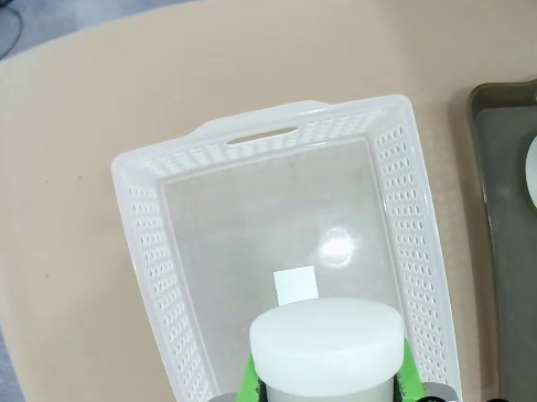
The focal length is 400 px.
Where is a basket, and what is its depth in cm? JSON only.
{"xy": [270, 191], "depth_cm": 32.9}
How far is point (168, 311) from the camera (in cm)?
28.1
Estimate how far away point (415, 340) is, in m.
0.34
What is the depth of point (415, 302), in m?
0.33
